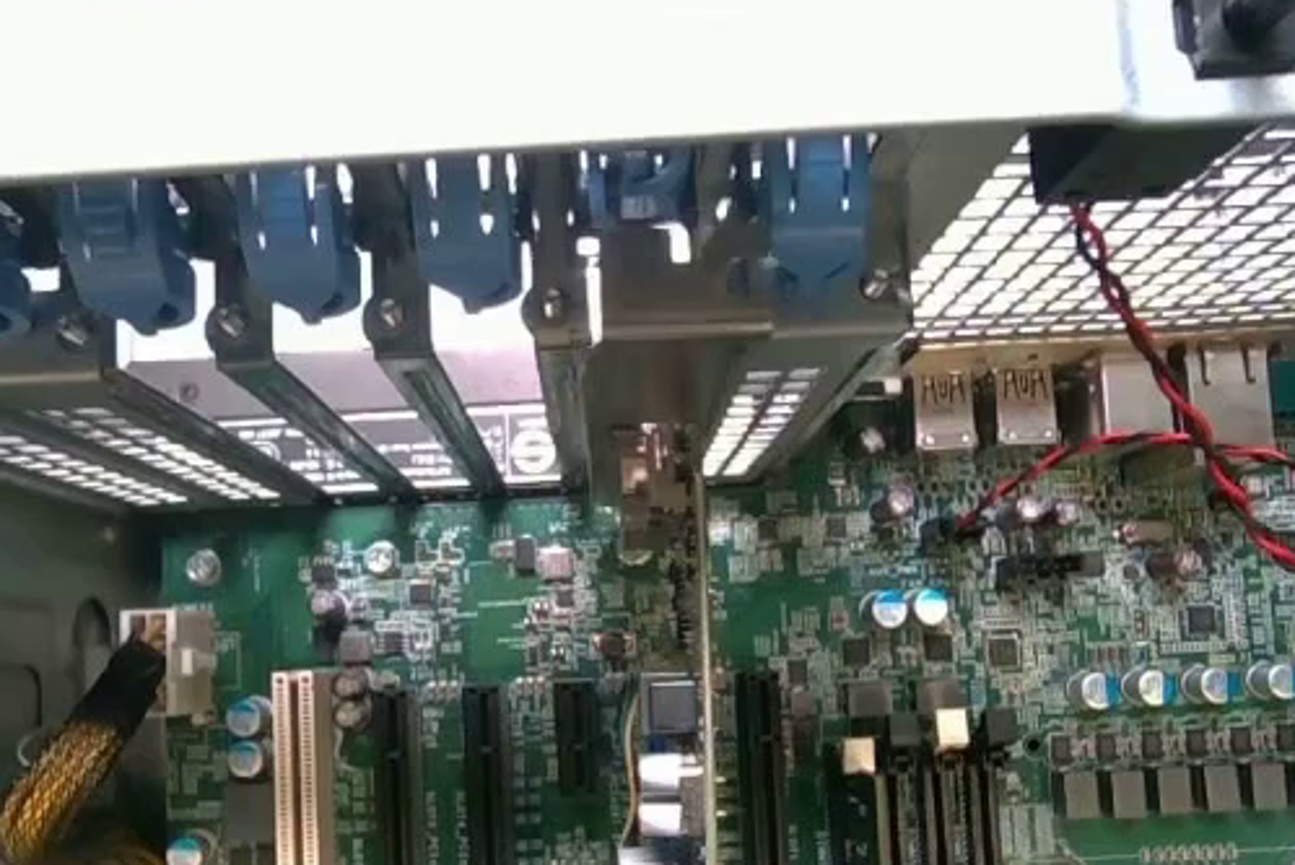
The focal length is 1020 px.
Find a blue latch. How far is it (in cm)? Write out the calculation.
Pixel: (455, 219)
Edge pixels: (424, 235), (517, 235)
Apparent size = 517 - 424 = 93 px
Actual size ≈ 1.1 cm
Depth = focal length × actual size / apparent size = 1020 × 1.1 / 93 = 12.1 cm
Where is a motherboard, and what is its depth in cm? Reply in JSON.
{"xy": [533, 622], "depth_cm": 23.5}
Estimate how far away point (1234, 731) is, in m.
0.23
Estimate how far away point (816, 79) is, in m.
0.09
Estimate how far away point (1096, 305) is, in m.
0.19
